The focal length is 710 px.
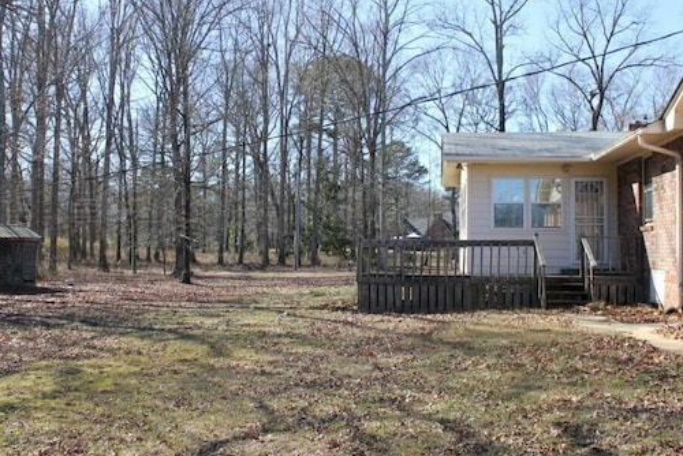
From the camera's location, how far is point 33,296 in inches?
695

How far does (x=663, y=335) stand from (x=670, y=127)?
3.76m

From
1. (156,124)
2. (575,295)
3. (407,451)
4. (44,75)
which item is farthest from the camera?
(156,124)

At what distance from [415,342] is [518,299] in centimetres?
498

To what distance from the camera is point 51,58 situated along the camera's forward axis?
26627 millimetres

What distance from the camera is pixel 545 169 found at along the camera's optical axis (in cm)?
1618

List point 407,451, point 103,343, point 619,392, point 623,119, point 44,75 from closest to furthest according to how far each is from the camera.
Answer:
1. point 407,451
2. point 619,392
3. point 103,343
4. point 44,75
5. point 623,119

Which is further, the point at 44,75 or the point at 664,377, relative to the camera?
the point at 44,75

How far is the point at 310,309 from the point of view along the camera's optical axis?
15.0 m

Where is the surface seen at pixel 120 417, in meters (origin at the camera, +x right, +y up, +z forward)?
(-1.94, -1.67, 6.21)

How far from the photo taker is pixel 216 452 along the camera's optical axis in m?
5.21

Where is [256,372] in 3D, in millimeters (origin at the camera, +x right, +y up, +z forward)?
(-979, -1648, 8120)

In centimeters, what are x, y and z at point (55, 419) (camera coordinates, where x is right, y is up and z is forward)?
(-250, -168, 614)

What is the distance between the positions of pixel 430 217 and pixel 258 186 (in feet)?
60.9

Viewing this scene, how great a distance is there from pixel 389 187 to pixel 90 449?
4308 cm

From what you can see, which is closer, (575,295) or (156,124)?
(575,295)

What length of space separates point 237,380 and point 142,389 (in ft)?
3.29

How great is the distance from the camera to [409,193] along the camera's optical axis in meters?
56.6

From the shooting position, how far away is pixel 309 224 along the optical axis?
4730 centimetres

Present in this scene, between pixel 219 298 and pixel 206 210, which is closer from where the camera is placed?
pixel 219 298

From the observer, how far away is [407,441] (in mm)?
5325

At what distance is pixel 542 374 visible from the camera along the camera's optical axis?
746cm

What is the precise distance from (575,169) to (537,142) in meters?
1.28
